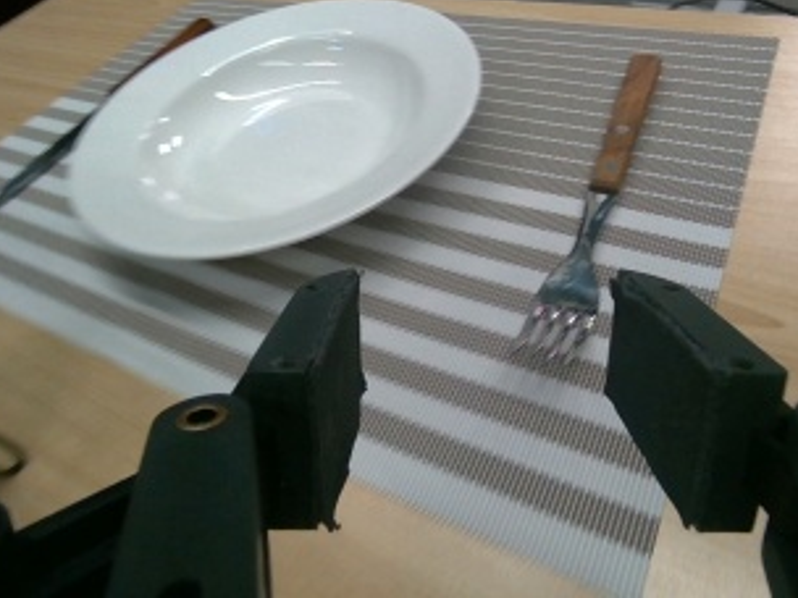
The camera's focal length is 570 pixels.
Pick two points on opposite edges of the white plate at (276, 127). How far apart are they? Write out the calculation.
Actual span ≈ 20.6 cm
Edge pixels: (69, 196), (478, 60)
Span in the image = √((478 − 69)² + (196 − 60)²) = 431 px
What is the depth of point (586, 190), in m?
0.260
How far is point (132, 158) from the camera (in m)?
0.295
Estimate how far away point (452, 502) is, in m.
0.184
